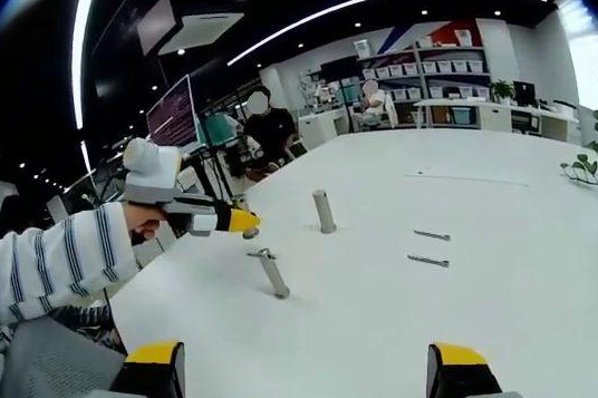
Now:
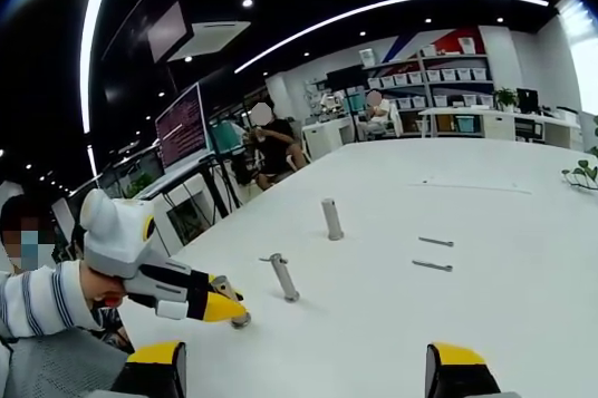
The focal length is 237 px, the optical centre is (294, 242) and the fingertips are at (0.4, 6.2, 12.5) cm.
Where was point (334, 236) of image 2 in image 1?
[326, 229]
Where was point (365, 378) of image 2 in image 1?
[358, 379]
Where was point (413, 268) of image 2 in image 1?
[408, 262]
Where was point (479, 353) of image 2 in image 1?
[480, 353]
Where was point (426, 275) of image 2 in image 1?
[422, 270]
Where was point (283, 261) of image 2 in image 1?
[272, 257]
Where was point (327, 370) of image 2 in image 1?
[319, 371]
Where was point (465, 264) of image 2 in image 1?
[462, 259]
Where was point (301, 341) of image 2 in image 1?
[293, 340]
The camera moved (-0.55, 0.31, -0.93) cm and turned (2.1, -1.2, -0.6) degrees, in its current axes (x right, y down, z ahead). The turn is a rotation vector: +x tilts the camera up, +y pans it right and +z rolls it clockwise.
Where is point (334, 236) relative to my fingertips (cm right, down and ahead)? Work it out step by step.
Same point in image 1: (326, 229)
Lens distortion: small
Corrected for the turn = (326, 229) rotated by (-2.1, 1.2, 0.6) degrees = (331, 238)
Parallax in x = 331 - 334 = -3 px, too small to triangulate
Depth ≈ 36.5 cm
Right of the camera = (x - centre x) × depth / focal length = (334 - 294) × 36.5 / 237 = 6.2 cm
Down from the camera = (y - centre y) × depth / focal length = (236 - 242) × 36.5 / 237 = -0.9 cm
From the fingertips = (right, down, depth) - fingertips = (6.2, -0.9, 36.5) - (0.4, 6.2, 12.5) = (5.8, -7.1, 24.0) cm
Between the fingers? no
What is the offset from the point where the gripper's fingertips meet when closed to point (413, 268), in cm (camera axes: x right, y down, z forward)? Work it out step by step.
Same point in image 1: (408, 262)
Lens distortion: too large to triangulate
Depth ≈ 25.8 cm
Right of the camera ≈ 14.2 cm
Down from the camera ≈ 3.1 cm
From the fingertips = (right, down, depth) - fingertips = (14.2, 3.1, 25.8) - (0.4, 6.2, 12.5) = (13.8, -3.1, 13.3) cm
Between the fingers? no
